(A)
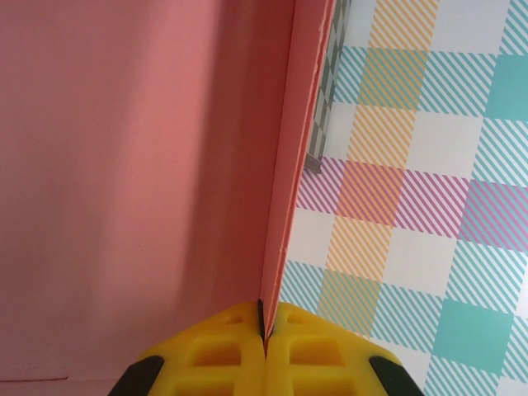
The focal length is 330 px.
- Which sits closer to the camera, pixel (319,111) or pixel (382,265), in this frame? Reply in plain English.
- Pixel (319,111) is closer.
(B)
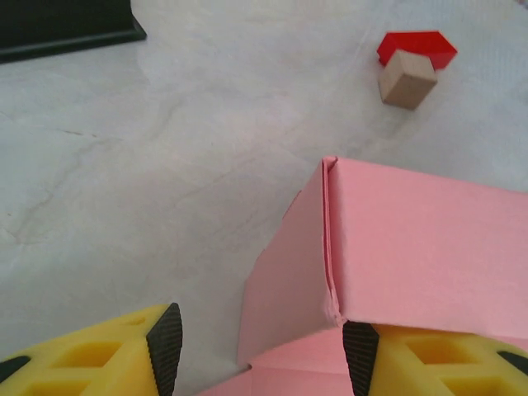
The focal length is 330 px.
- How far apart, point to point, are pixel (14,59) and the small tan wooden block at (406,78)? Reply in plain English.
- I'd say 266 millimeters.
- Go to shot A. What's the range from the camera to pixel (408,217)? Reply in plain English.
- 482 millimeters from the camera.
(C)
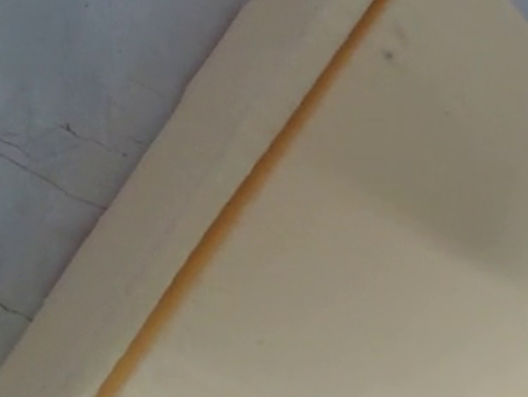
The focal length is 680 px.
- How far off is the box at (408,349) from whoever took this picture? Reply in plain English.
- Approximately 109 millimeters.
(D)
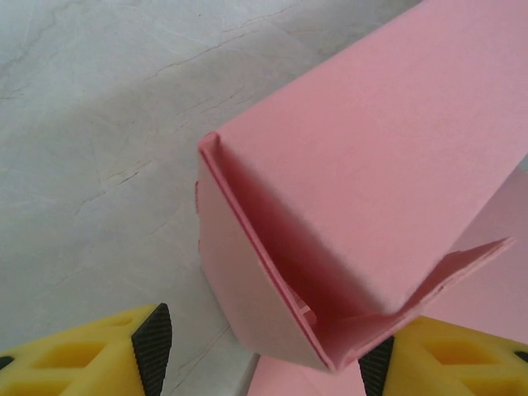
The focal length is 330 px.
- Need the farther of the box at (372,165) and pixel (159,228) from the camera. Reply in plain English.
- Pixel (159,228), I'd say.
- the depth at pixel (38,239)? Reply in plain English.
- Roughly 132 millimeters from the viewpoint.
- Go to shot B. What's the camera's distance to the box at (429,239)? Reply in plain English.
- The depth is 75 millimeters.
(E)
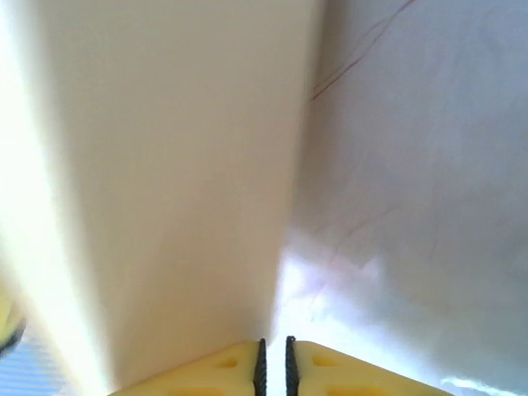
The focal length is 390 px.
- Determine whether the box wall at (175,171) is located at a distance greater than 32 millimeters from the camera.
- yep
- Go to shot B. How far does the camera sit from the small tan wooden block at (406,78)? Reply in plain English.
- 241 millimeters.
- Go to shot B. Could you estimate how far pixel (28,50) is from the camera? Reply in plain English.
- The camera is 201 millimeters from pixel (28,50).
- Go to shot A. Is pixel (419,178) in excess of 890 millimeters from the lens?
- nope
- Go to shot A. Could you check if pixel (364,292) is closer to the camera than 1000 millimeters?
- yep
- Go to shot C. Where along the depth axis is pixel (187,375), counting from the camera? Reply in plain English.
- Its depth is about 95 millimeters.
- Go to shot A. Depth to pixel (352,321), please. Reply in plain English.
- Maybe 508 millimeters.
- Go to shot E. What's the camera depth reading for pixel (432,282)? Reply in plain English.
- It's 77 millimeters away.
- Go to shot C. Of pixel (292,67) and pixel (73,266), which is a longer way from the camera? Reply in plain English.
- Pixel (73,266) is further.
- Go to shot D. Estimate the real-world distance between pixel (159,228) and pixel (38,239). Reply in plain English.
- approx 48 millimeters
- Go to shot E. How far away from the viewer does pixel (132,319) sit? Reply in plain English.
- Depth: 74 millimeters.
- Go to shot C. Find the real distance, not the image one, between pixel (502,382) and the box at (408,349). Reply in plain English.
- Looks like 24 millimeters.
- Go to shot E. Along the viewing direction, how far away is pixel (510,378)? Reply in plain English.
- 72 millimeters, roughly.
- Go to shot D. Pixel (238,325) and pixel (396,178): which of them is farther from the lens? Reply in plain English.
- It would be pixel (238,325).
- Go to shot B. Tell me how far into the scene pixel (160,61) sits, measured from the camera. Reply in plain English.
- That's 230 millimeters.
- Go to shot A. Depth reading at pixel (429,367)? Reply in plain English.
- The camera is 477 millimeters from pixel (429,367).
